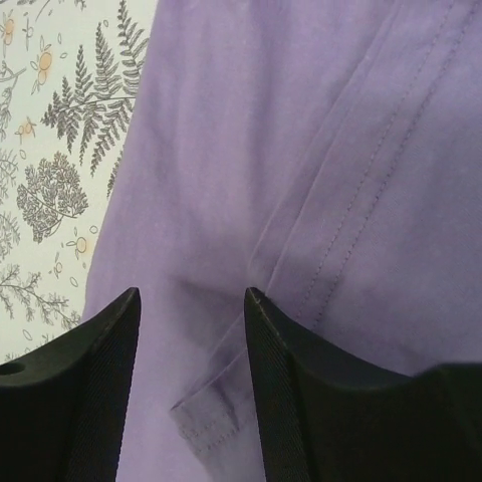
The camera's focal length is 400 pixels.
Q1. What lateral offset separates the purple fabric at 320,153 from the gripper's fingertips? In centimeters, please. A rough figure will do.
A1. right: 5

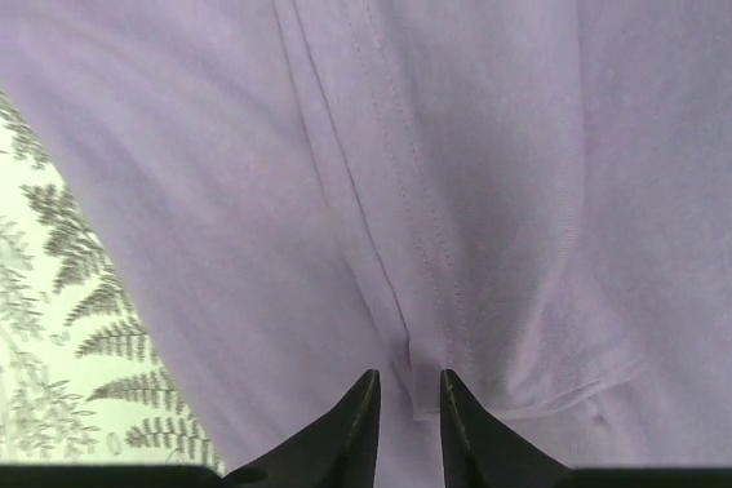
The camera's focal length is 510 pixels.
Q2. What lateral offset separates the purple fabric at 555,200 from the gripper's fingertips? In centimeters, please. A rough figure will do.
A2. right: 4

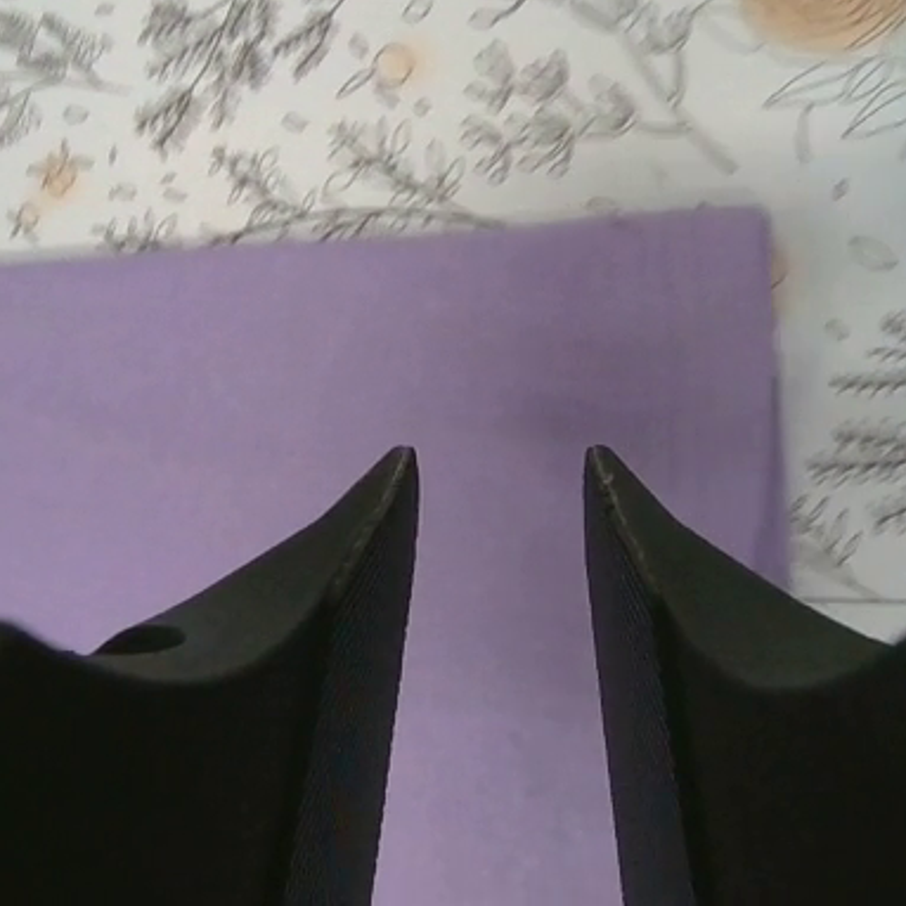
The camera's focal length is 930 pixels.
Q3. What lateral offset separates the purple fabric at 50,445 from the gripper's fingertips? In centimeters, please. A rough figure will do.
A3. left: 12

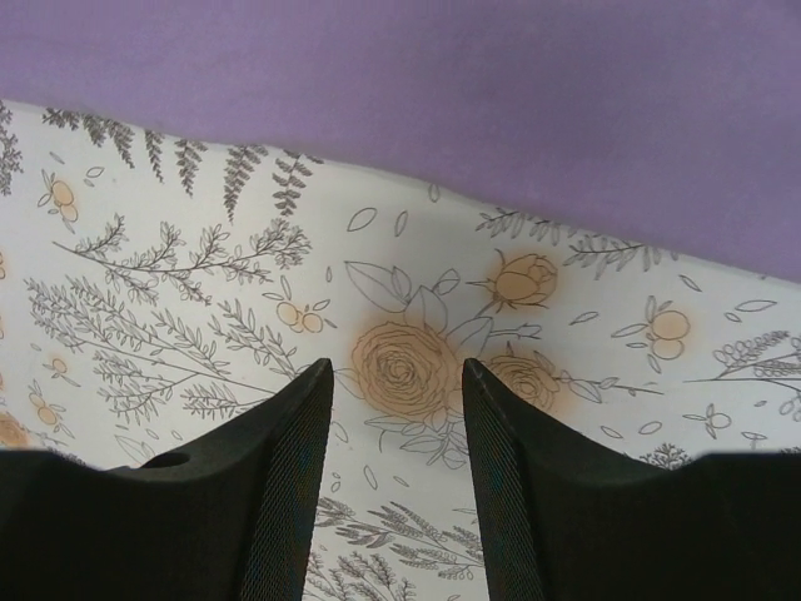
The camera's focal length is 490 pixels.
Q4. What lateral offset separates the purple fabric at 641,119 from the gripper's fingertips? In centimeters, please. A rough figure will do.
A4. right: 6

